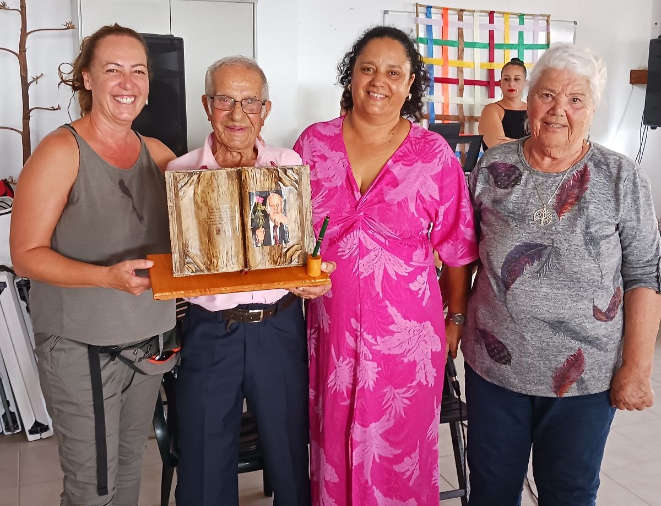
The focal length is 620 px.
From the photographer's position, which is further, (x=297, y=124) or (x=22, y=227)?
(x=297, y=124)

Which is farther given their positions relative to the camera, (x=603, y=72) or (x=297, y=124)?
(x=297, y=124)

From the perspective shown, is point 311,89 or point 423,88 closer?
point 423,88

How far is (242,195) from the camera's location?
57.8 inches

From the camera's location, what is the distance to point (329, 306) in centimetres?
175

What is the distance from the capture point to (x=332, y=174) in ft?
5.71

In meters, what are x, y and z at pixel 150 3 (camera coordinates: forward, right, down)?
(3.92, -1.15, -1.59)

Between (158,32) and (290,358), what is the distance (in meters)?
3.01

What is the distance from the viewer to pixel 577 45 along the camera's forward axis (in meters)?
1.53

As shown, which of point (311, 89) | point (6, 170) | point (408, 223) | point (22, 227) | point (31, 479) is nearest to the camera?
point (22, 227)

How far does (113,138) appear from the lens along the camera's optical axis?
158 cm

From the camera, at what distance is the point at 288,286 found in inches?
55.7

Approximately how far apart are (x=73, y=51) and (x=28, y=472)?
2824 mm

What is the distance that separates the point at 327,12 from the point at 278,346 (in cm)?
403

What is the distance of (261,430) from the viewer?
1.75m

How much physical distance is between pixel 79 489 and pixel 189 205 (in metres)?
0.78

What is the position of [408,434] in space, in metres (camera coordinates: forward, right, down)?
(1.82, 0.23, 0.54)

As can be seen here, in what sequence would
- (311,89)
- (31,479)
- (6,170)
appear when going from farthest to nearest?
(311,89)
(6,170)
(31,479)

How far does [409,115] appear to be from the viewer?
1906 mm

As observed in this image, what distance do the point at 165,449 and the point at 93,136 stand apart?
920 mm

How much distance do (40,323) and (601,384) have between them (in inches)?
55.4

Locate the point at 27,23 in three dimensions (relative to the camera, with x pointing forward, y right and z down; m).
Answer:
(4.03, -1.98, -1.50)

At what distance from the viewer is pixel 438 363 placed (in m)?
1.82
